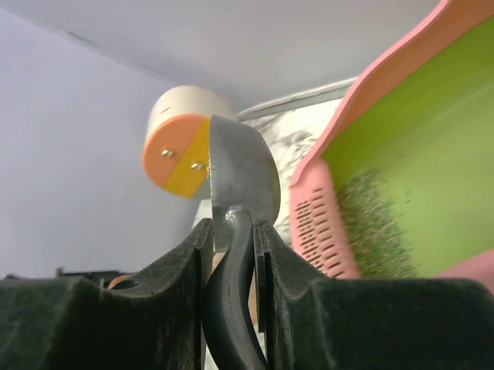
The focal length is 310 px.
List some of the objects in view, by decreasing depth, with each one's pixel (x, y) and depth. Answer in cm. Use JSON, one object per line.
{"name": "white orange cylindrical container", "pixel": [175, 157], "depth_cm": 68.5}
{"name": "pink plastic basket", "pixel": [317, 230], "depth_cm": 39.0}

